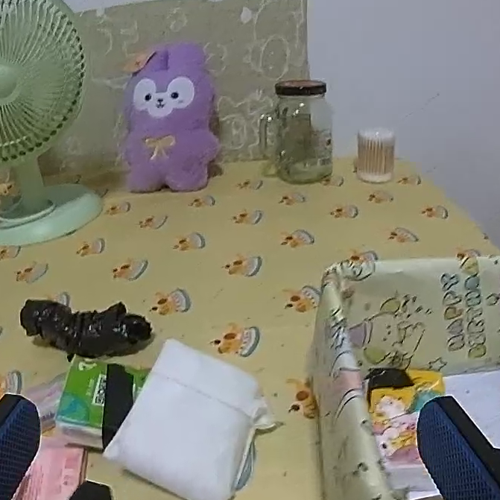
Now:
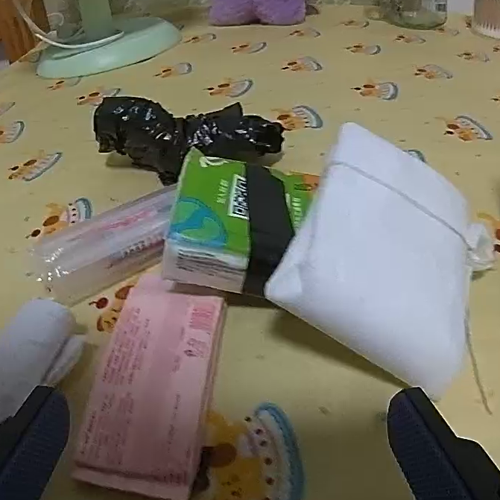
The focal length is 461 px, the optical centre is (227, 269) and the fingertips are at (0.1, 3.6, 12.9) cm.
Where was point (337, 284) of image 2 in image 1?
[140, 450]
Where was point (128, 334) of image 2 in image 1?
[33, 474]
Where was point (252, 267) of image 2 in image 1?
[105, 435]
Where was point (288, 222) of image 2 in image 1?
[130, 405]
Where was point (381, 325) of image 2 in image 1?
[167, 472]
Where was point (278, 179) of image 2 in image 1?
[129, 374]
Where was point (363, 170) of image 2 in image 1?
[169, 376]
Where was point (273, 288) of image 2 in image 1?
[106, 451]
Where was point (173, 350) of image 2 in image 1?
[56, 482]
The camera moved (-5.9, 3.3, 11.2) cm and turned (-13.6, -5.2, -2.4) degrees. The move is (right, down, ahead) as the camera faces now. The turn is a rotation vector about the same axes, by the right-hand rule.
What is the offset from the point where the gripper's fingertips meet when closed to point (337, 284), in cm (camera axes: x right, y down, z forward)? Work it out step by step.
Same point in image 1: (140, 450)
Lens distortion: too large to triangulate
Depth by eye ≈ 12.8 cm
Right of the camera = (x − centre x) × depth / focal length = (337 − 227) × 12.8 / 461 = 3.1 cm
Down from the camera = (y − centre y) × depth / focal length = (284 − 269) × 12.8 / 461 = 0.4 cm
From the fingertips = (right, down, depth) − fingertips = (3.1, 0.4, 12.8) − (0.1, 3.6, 12.9) = (3.0, -3.2, -0.1) cm
Would closing now pinch that exact spot? no
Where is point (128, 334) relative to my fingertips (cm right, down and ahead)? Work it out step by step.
Same point in image 1: (33, 474)
Lens distortion: too large to triangulate
Depth by eye ≈ 16.4 cm
Right of the camera = (x − centre x) × depth / focal length = (128 − 227) × 16.4 / 461 = -3.5 cm
Down from the camera = (y − centre y) × depth / focal length = (334 − 269) × 16.4 / 461 = 2.3 cm
From the fingertips = (right, down, depth) − fingertips = (-3.5, 2.3, 16.4) − (0.1, 3.6, 12.9) = (-3.6, -1.3, 3.5) cm
Would closing now pinch that exact spot? no
